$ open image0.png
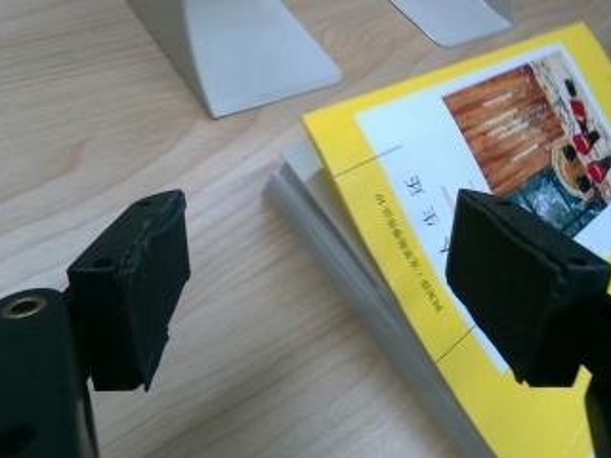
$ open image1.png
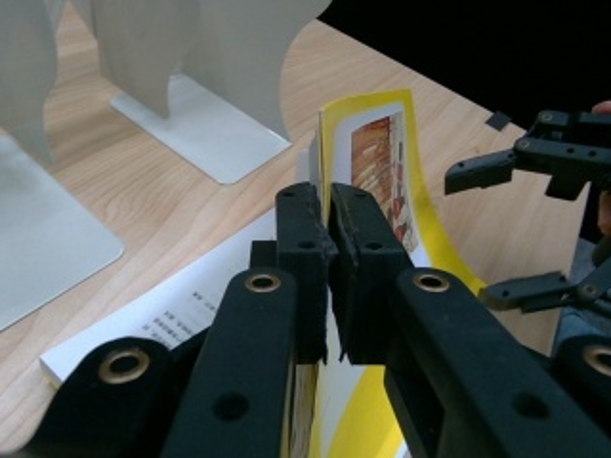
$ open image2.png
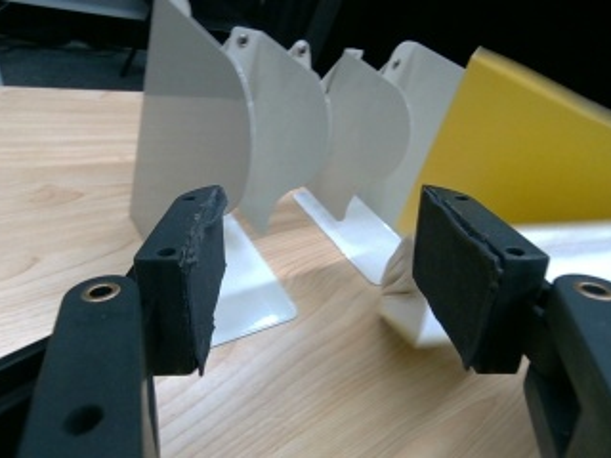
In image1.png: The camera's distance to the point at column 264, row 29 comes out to 31.3 cm.
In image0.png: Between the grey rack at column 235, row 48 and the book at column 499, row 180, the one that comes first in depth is the book.
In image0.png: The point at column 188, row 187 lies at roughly 16.7 cm from the camera.
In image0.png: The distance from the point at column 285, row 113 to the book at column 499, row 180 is 10.2 cm.
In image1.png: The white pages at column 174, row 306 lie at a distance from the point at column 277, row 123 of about 18.9 cm.
